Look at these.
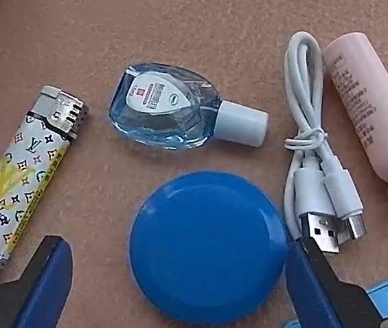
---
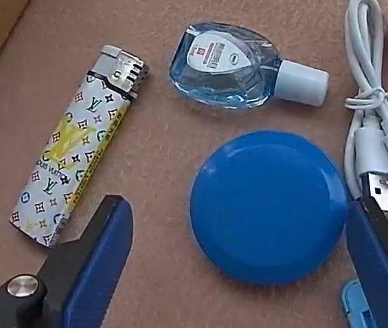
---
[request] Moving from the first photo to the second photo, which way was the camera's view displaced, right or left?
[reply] left
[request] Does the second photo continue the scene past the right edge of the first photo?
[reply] no
